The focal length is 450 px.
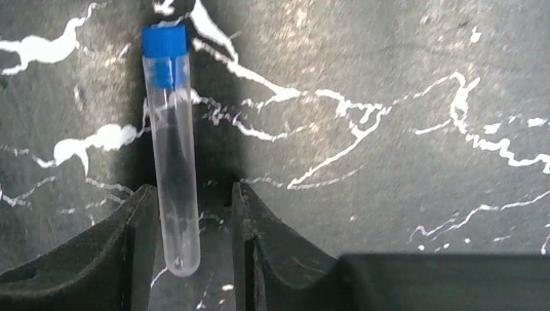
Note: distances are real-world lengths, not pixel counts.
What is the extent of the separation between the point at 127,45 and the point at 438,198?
0.385 ft

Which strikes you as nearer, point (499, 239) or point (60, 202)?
point (60, 202)

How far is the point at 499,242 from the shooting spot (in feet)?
0.57

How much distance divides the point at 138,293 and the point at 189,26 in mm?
77

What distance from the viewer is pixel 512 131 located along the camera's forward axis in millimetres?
158

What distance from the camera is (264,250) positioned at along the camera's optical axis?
0.285 feet

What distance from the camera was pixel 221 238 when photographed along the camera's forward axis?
15.8 cm

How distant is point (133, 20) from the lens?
127mm

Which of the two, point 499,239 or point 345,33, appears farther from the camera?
point 499,239

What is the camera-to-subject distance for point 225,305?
170 millimetres

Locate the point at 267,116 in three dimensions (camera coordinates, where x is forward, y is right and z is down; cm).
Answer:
(14.4, -0.3, -1.3)

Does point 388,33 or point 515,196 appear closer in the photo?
point 388,33

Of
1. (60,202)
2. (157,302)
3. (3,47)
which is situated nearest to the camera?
(3,47)

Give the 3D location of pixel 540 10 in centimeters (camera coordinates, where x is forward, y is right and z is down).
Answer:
(14.4, 8.0, -4.4)

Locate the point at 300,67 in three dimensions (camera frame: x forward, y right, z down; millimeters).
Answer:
(139, 7, -27)

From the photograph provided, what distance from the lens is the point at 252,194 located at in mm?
130

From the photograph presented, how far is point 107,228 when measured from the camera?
9.7 centimetres

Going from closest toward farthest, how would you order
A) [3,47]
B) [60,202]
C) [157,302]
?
[3,47], [60,202], [157,302]

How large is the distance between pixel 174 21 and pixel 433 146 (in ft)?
0.31

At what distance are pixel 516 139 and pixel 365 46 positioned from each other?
0.206ft

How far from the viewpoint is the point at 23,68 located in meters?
0.13

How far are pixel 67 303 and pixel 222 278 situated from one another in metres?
0.11

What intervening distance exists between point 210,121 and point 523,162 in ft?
0.35
